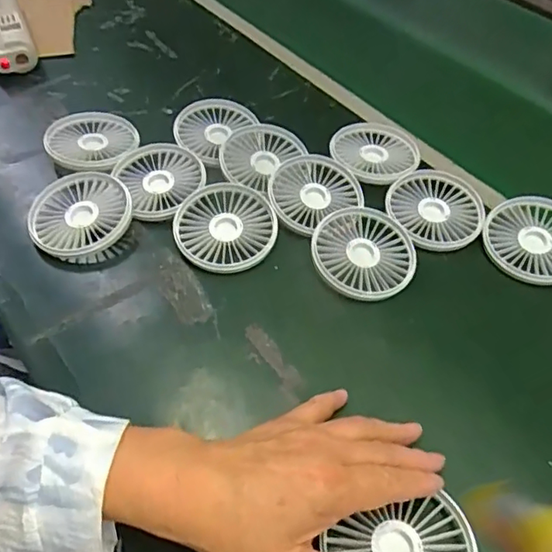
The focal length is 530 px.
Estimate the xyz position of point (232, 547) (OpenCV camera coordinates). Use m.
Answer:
(-0.022, 0.137, 0.267)

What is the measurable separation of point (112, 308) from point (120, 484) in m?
0.171

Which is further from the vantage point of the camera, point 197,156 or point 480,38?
point 480,38

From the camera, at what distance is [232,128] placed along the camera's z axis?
522 millimetres

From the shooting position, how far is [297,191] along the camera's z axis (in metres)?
0.482

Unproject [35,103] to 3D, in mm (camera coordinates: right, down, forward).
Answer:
(-251, -180, 552)

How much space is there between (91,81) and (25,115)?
0.093m

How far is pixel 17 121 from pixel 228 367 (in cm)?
34.6

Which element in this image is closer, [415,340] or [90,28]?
[415,340]

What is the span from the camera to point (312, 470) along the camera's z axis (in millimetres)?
281

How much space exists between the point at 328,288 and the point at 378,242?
0.212 feet

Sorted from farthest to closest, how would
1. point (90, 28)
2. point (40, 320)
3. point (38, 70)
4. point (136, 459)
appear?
point (90, 28) → point (38, 70) → point (40, 320) → point (136, 459)

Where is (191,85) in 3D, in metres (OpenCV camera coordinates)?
(-0.094, -0.213, 0.591)

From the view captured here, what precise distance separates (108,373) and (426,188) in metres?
0.324

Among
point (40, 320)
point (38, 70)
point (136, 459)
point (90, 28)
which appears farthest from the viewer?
point (90, 28)

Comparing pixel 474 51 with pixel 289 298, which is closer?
pixel 289 298

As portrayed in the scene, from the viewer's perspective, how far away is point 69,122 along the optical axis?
52.9 centimetres

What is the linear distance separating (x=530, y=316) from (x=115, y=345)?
32.0 cm

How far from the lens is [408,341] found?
0.402 metres

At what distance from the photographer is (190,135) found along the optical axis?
1.735 ft

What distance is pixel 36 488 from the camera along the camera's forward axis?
0.273 meters

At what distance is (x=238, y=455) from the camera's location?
290 millimetres

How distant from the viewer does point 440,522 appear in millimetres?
314
